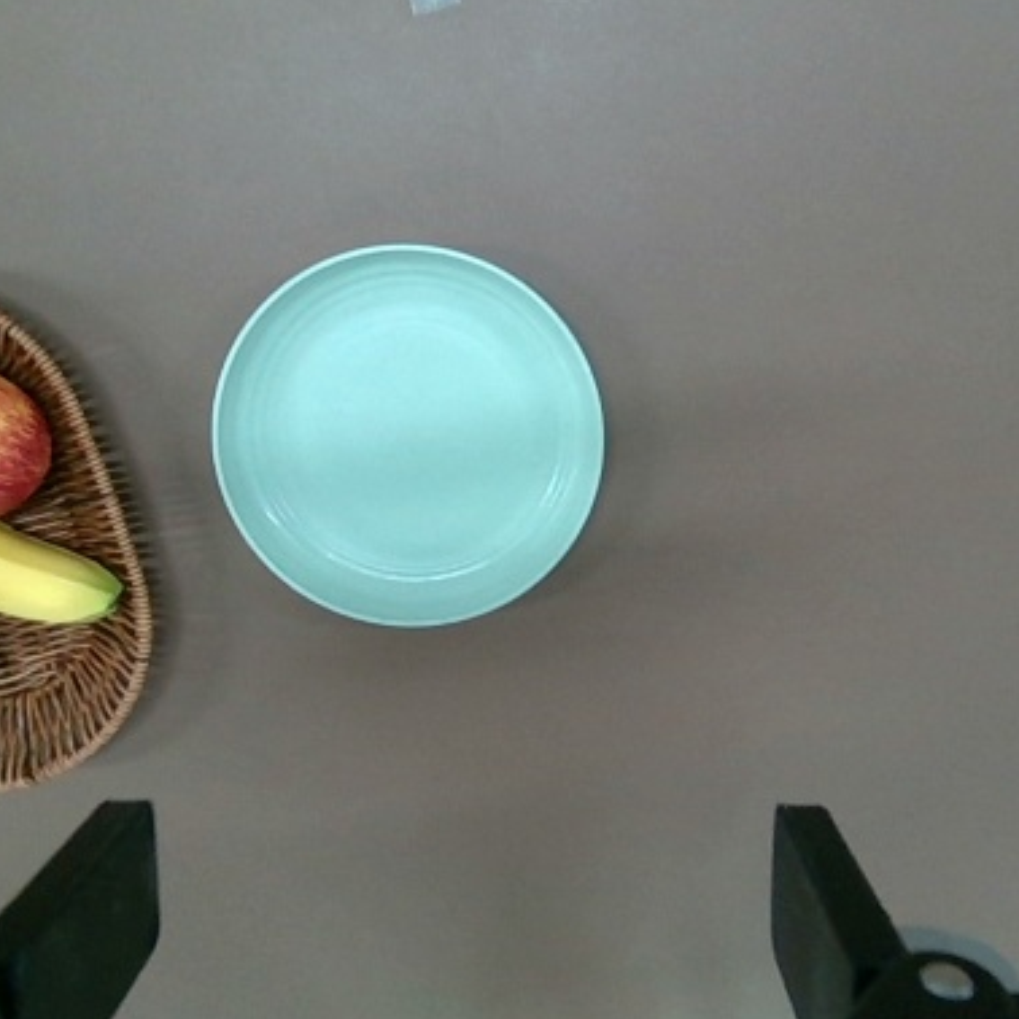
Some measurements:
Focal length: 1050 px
Width of the plate near (408, 413) please. Roughly is fine.
approx. 197 mm
Estimate depth: the brown wicker basket. Roughly is fine.
approx. 567 mm
Roughly how far is the brown wicker basket near (60, 688) from the plate near (408, 413) in the actual scene? Roughly is fine.
approx. 245 mm
How far from the camera would you say the plate near (408, 413) is? Roughly is fine.
approx. 546 mm
